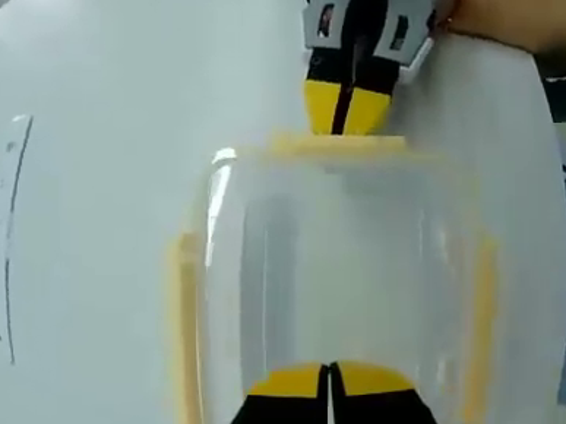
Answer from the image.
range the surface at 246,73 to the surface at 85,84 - 19.5 centimeters
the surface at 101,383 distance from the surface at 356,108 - 29.6 centimeters
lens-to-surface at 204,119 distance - 23.7 centimeters
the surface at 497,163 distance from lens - 19.9 centimeters
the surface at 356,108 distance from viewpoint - 15.1 centimeters
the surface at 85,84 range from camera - 27.0 centimeters
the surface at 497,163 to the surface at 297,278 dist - 18.0 centimeters
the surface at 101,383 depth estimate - 21.0 centimeters
